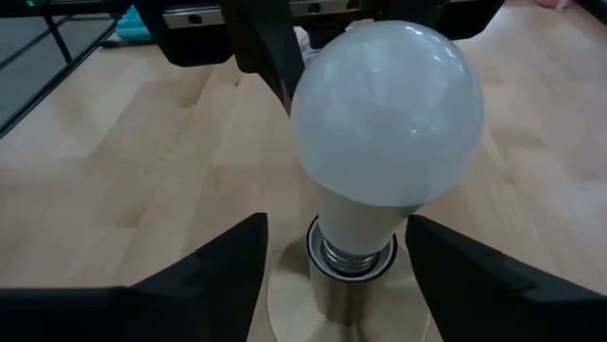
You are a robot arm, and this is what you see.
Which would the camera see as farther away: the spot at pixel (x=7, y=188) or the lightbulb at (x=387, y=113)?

The spot at pixel (x=7, y=188)

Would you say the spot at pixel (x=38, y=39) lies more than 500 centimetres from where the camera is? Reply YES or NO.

NO

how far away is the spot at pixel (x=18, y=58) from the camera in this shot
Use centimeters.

222.8 centimetres

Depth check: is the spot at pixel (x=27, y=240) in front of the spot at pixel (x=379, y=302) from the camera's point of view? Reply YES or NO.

NO

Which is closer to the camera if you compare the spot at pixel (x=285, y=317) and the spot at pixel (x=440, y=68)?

The spot at pixel (x=440, y=68)

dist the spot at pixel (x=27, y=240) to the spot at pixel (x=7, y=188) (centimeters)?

7.9 centimetres

